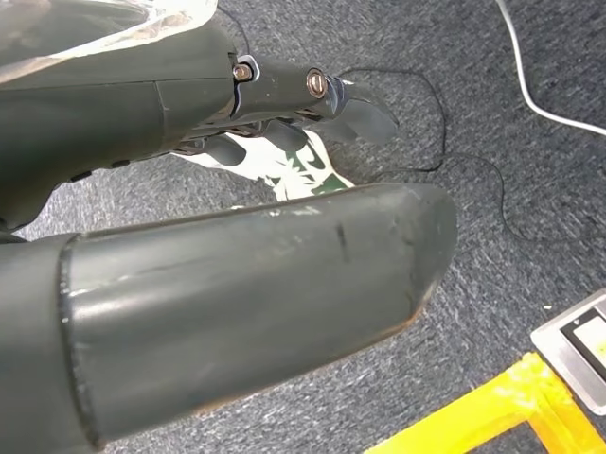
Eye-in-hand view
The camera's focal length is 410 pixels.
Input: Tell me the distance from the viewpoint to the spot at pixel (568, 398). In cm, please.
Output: roughly 53 cm
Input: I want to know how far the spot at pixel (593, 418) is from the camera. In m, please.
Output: roughly 0.52 m
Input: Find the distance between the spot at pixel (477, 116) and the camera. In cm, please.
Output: roughly 70 cm
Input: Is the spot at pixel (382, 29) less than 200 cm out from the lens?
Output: yes
